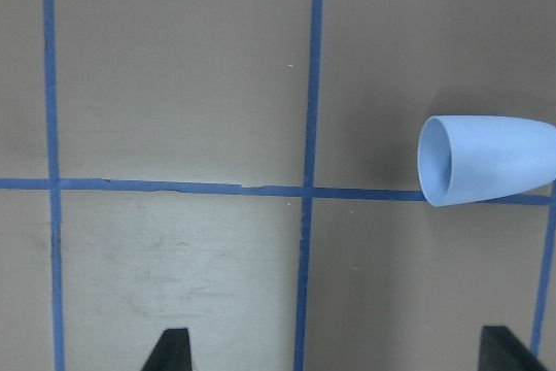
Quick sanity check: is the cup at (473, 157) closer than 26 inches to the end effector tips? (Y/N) Y
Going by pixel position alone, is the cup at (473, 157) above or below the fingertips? above
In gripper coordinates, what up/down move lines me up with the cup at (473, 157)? up by 1.6 inches
